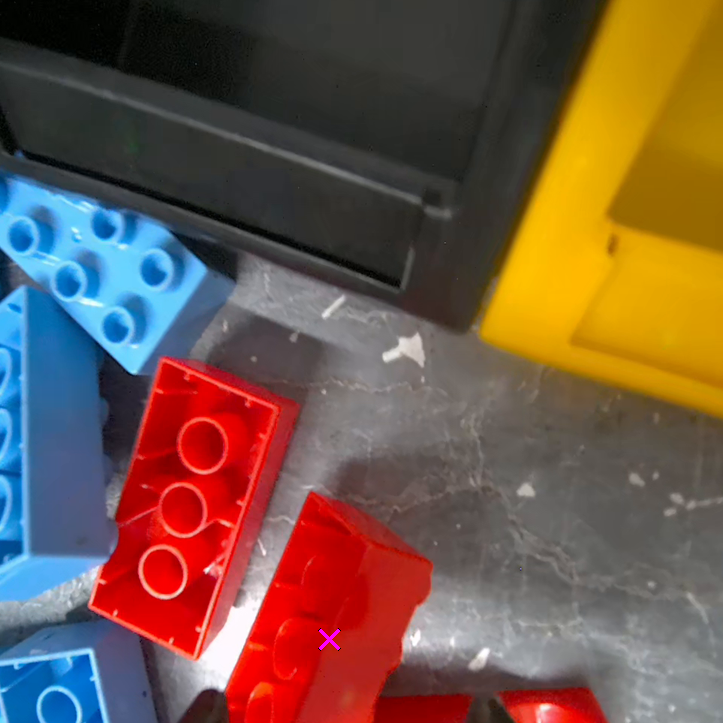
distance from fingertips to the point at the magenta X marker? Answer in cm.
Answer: 1.3 centimeters in a straight line.
